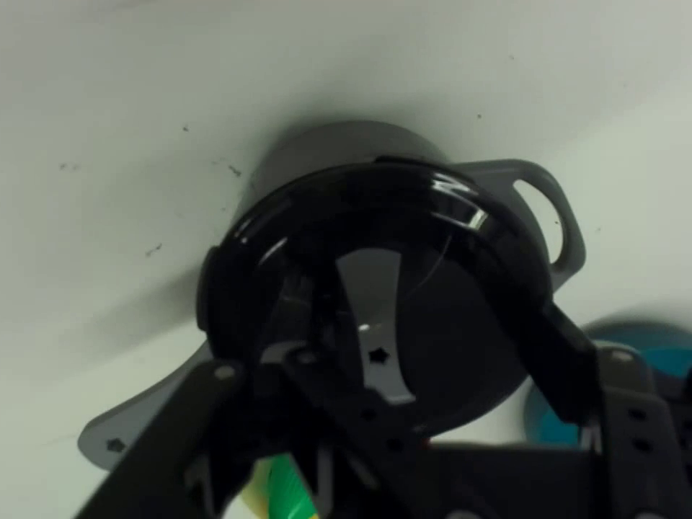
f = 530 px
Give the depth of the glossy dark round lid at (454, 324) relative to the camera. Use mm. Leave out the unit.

169

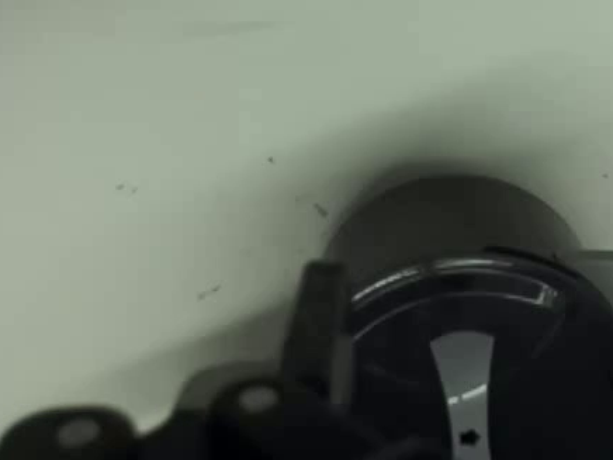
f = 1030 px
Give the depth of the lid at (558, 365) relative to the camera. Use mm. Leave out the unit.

318

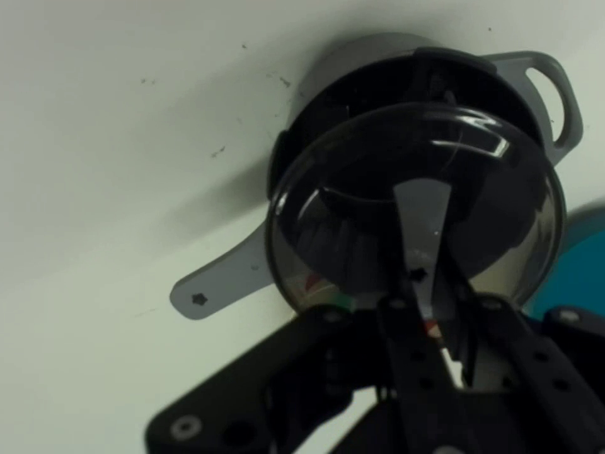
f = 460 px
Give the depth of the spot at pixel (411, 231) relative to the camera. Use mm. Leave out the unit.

157

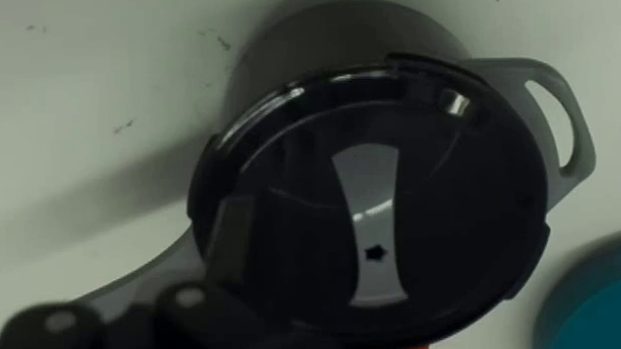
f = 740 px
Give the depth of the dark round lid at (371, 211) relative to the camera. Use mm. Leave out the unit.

230

